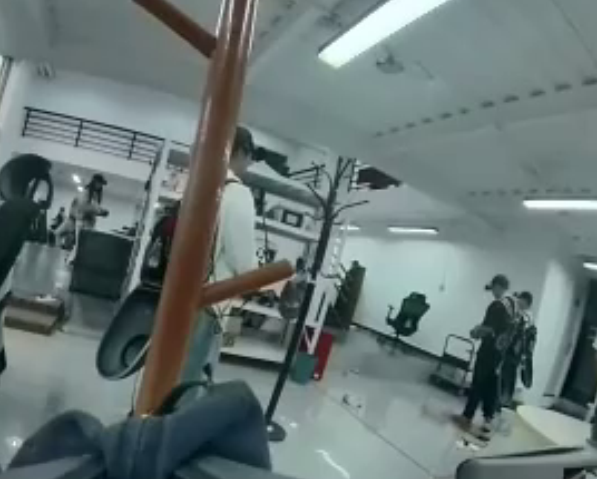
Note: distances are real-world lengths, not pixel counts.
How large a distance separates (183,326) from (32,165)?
0.879m

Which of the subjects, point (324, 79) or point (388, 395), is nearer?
point (324, 79)

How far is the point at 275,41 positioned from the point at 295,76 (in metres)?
0.751

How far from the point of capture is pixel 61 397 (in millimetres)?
1342

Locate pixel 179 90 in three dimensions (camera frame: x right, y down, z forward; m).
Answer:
(-1.136, -1.637, 3.401)

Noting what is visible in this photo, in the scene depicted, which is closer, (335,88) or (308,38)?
(308,38)

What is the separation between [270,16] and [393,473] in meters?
3.247

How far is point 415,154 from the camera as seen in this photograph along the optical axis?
465.3 cm

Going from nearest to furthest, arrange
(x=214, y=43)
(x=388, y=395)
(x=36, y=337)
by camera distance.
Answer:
(x=214, y=43) → (x=36, y=337) → (x=388, y=395)

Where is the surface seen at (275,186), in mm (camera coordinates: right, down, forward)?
(-218, -533, 3510)

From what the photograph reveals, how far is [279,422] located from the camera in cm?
217.7

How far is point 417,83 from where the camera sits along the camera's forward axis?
3.151 metres

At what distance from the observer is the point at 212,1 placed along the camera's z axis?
7.753 ft

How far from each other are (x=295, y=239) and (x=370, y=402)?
1.821 meters

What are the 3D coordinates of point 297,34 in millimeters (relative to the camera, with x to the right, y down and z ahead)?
(93, -1486, 2471)

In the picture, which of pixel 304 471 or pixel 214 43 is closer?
pixel 214 43

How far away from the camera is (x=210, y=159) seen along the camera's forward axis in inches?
10.31

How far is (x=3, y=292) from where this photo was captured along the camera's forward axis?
0.758m

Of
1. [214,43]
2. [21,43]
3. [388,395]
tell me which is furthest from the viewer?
[388,395]

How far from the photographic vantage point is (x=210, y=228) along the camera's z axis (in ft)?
0.864

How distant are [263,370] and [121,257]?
1773 millimetres

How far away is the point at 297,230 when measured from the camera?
350.0 cm

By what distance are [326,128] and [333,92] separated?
28.02 inches
